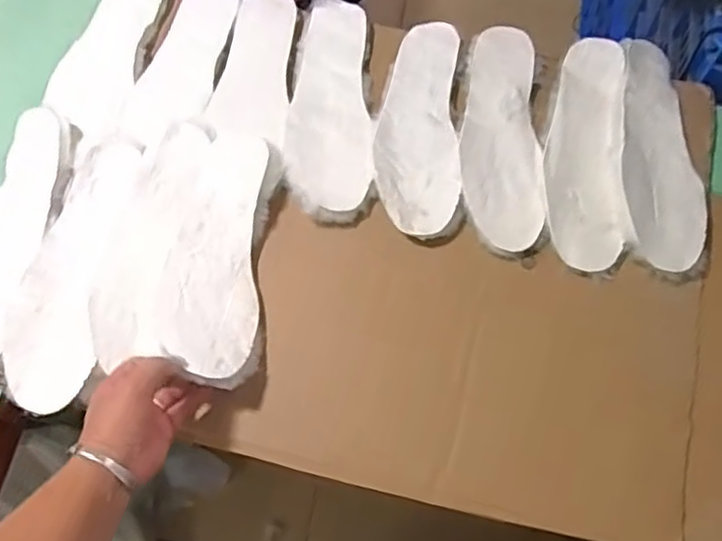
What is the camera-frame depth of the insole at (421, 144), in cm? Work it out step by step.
Edges: (420, 24), (421, 240)
Real size across the view ≈ 22.7 cm
Size in pixels = sqrt((421 - 420)^2 + (240 - 24)^2) = 216 px
Focal length ≈ 650 px
Distance from the camera = focal length * real size / size in pixels = 650 * 22.7 / 216 = 68.3 cm
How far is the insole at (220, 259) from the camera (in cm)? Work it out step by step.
Edges: (227, 132), (202, 382)
Real size across the view ≈ 23.7 cm
Size in pixels = sqrt((227 - 202)^2 + (382 - 132)^2) = 251 px
Distance from the camera = focal length * real size / size in pixels = 650 * 23.7 / 251 = 61.4 cm
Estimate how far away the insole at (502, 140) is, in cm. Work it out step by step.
Edges: (493, 27), (510, 256)
Real size across the view ≈ 23.9 cm
Size in pixels = sqrt((510 - 493)^2 + (256 - 27)^2) = 230 px
Distance from the camera = focal length * real size / size in pixels = 650 * 23.9 / 230 = 67.5 cm
